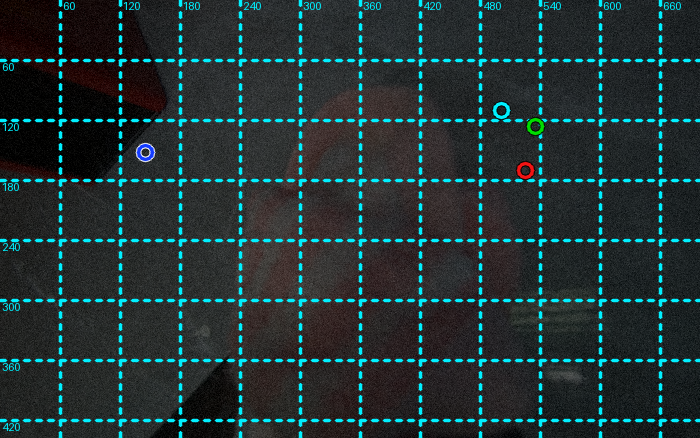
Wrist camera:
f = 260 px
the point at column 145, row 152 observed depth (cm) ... 19.7
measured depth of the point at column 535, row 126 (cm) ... 12.0
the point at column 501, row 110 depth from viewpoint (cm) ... 12.4
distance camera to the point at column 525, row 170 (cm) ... 12.0
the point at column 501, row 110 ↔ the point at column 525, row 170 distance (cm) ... 2.8
